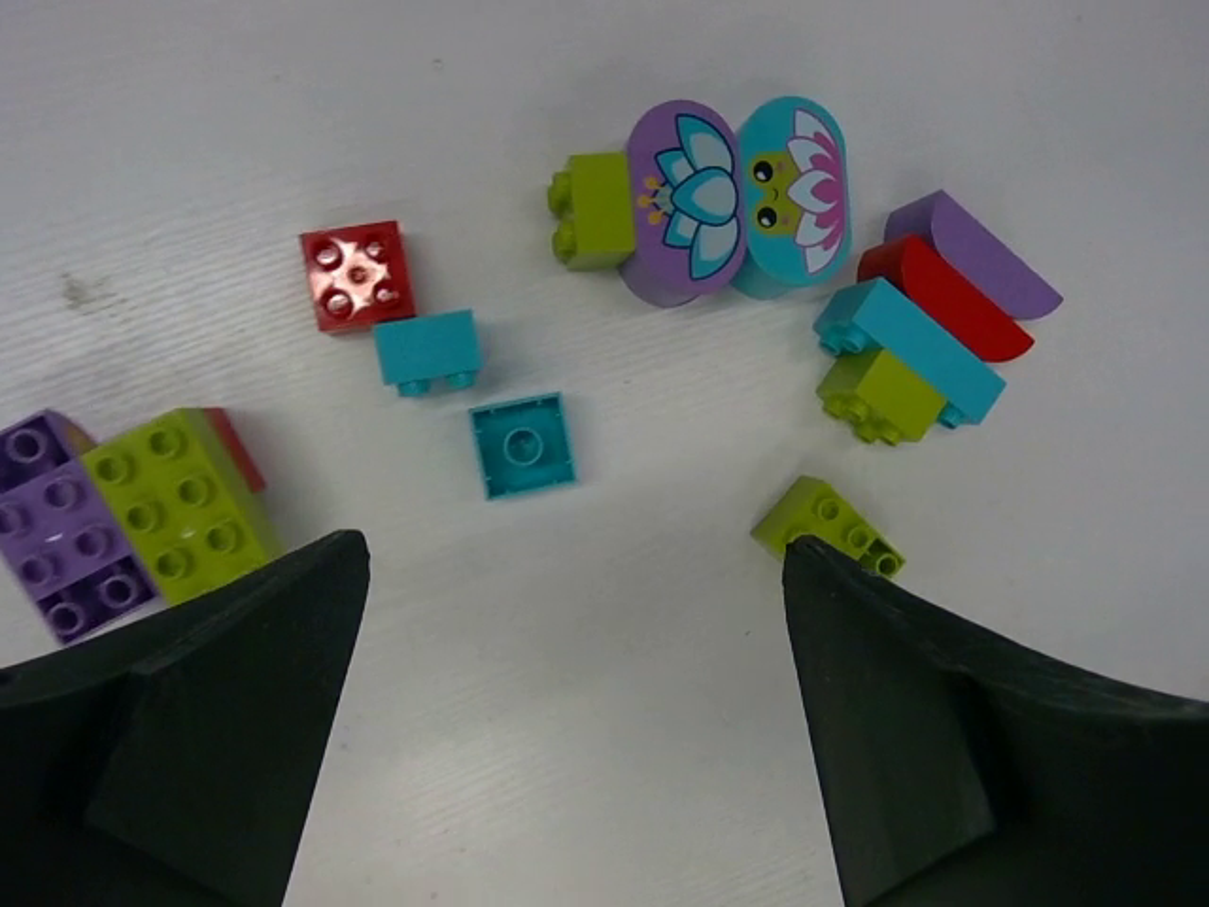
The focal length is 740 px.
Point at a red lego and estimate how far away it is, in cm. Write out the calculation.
Position in the image: (354, 263)
Opposite edges: (348, 227), (367, 327)
Apparent size = sqrt((367 - 348)**2 + (327 - 227)**2) = 102 px
Actual size ~ 3.2 cm
Depth = focal length * actual size / apparent size = 740 * 3.2 / 102 = 23.2 cm
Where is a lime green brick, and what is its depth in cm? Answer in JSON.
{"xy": [170, 482], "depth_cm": 21.4}
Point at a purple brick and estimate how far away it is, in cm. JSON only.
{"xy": [116, 590], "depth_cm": 21.3}
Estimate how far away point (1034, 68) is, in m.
0.29
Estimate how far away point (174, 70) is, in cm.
23.9
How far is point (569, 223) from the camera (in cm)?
24.0
